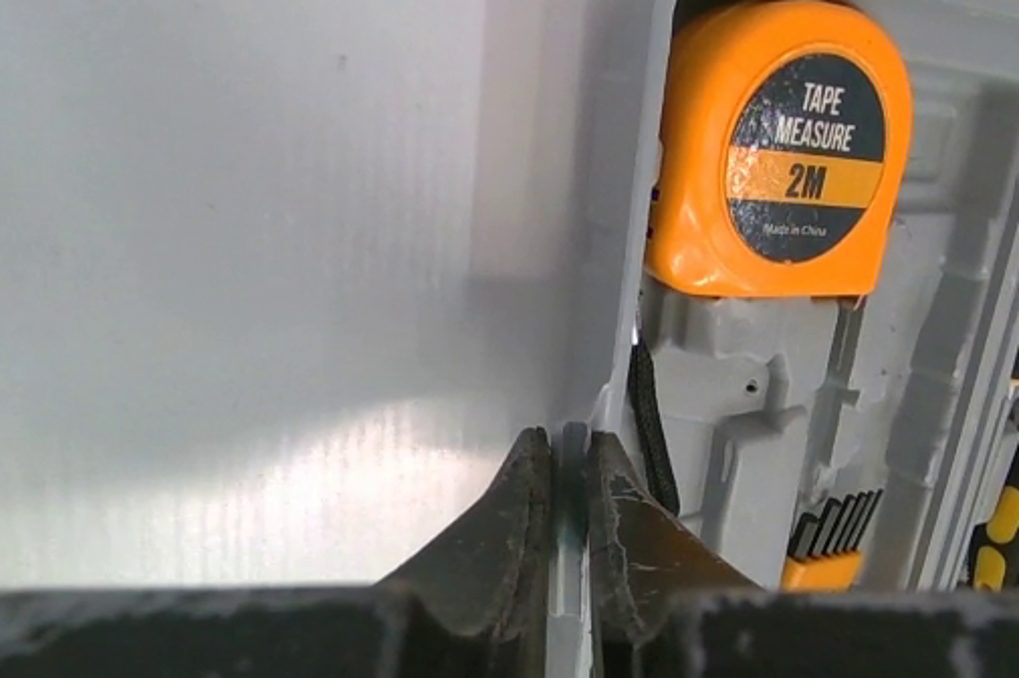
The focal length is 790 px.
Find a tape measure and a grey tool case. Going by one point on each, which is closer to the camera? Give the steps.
Tape measure: pixel (787, 91), depth: about 14.0 cm
Grey tool case: pixel (798, 402), depth: about 19.8 cm
Compare the depths: 14.0 < 19.8
Closer: tape measure
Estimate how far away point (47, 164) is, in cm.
11.6
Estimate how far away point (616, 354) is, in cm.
15.0
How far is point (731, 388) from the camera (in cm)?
19.1
